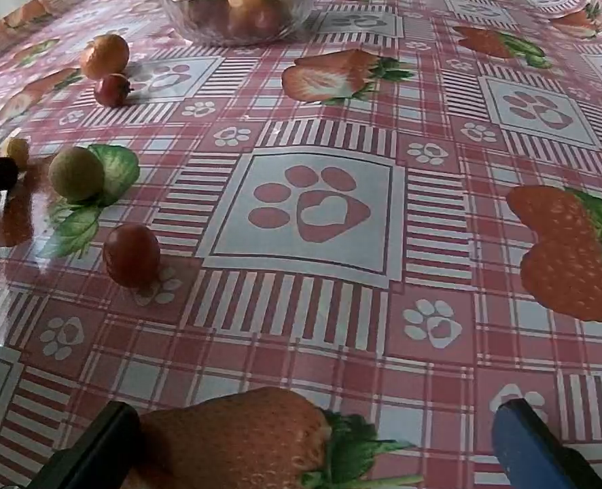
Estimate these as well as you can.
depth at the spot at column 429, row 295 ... 13.9 cm
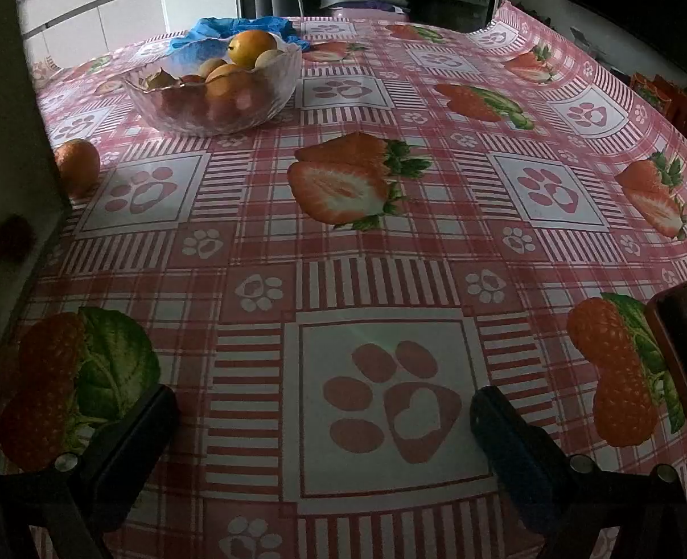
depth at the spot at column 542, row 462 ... 6.6 cm
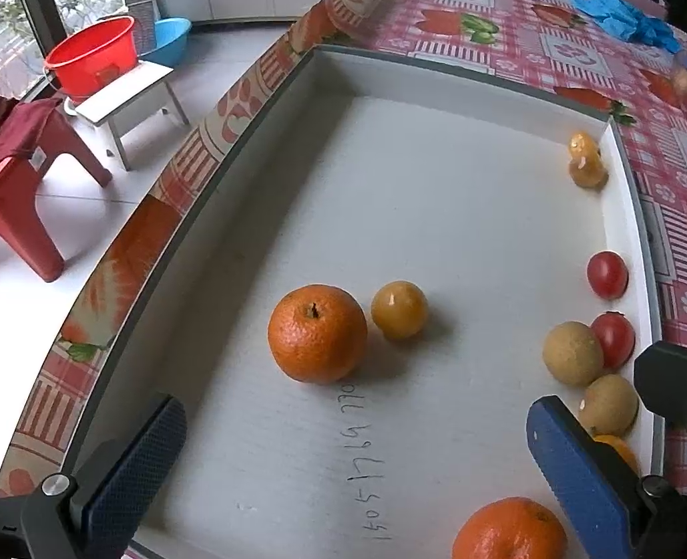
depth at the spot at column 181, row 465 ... 14.7 cm
